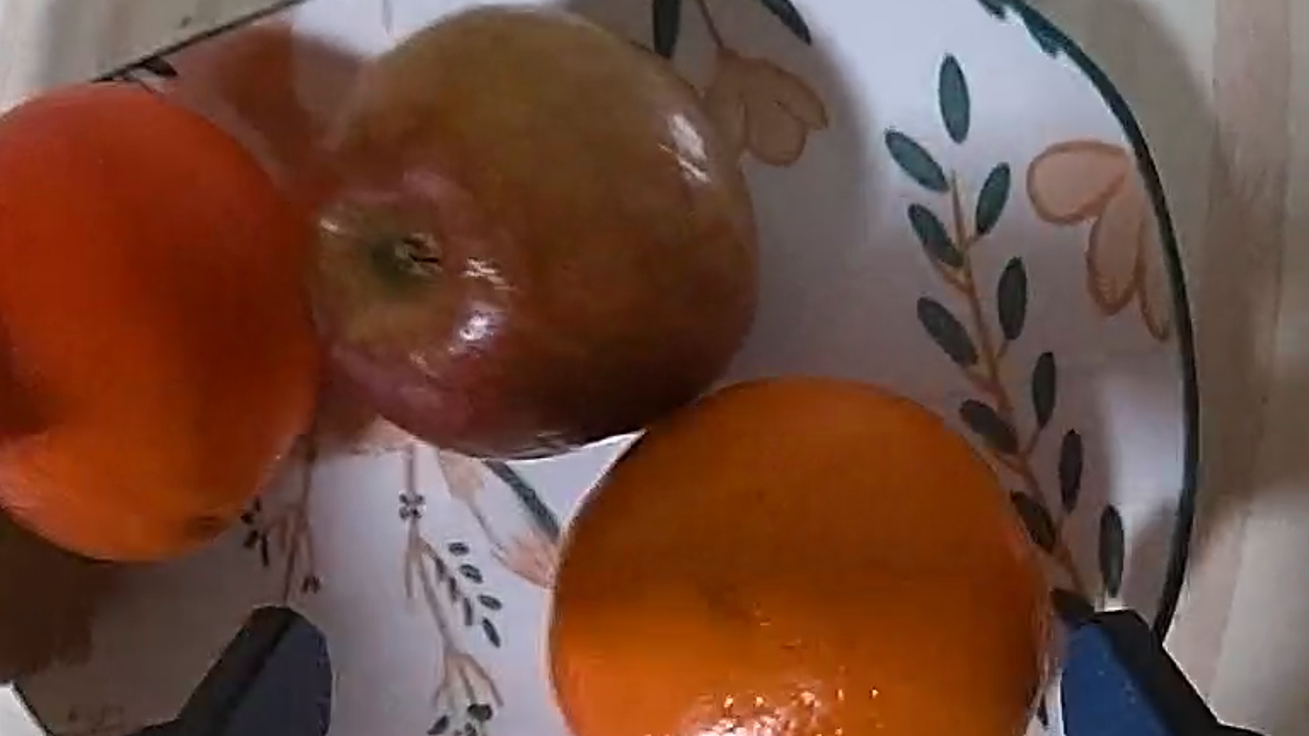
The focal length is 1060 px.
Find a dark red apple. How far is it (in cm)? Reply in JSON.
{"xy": [532, 261], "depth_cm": 12.1}
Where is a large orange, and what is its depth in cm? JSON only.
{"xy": [116, 338], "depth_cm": 14.2}
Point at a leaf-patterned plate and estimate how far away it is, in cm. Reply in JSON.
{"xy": [958, 200], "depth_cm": 15.2}
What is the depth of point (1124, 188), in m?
0.128
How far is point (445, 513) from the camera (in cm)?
18.8
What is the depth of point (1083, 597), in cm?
13.4
